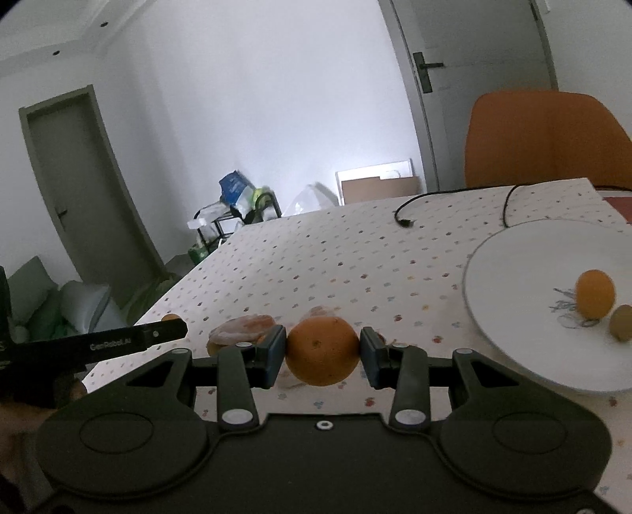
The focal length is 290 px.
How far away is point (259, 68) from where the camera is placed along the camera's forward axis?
1497mm

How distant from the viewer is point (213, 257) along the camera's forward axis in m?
0.511

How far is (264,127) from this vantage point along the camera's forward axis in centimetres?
170.5

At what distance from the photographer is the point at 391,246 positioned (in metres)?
0.359

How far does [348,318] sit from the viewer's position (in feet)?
0.885

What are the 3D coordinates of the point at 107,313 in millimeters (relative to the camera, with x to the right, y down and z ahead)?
(-1175, 275, 1245)

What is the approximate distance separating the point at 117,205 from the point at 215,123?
1.212m

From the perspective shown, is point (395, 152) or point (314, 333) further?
point (395, 152)

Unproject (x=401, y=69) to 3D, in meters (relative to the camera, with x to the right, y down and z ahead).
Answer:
(0.391, -1.006, 1.264)

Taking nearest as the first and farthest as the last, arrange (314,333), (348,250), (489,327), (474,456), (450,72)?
(474,456)
(314,333)
(489,327)
(348,250)
(450,72)

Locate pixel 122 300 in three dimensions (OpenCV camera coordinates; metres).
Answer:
(-1.790, 0.335, 2.123)

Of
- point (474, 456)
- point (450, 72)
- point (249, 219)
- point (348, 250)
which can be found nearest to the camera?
point (474, 456)

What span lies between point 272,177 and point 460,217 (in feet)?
5.525

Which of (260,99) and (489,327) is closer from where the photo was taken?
(489,327)

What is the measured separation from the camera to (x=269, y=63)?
1.459 m

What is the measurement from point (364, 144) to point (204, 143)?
1.157 metres

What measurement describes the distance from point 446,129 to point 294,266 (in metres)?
1.389

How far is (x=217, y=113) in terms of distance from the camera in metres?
1.734

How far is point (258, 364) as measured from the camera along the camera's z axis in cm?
9.4

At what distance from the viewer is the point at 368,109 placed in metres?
1.465

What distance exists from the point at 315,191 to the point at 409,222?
4.372 ft

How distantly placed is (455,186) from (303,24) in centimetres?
128.5

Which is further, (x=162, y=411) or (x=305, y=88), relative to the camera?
(x=305, y=88)
